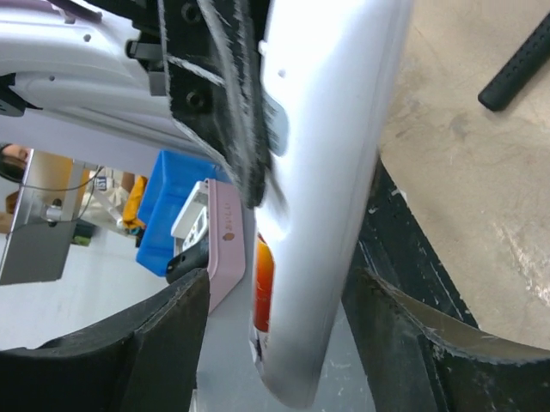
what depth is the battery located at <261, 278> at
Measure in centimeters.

11.6

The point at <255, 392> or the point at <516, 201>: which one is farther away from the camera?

point at <255, 392>

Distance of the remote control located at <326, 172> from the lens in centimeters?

8.0

